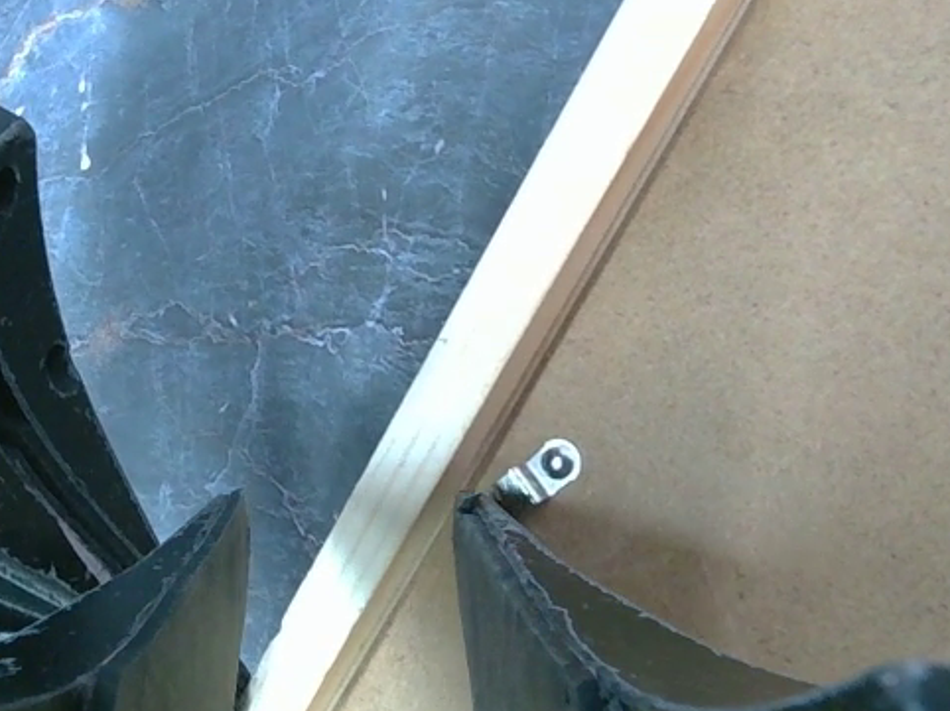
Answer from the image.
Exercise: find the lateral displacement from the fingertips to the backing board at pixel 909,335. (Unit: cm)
right by 8.2 cm

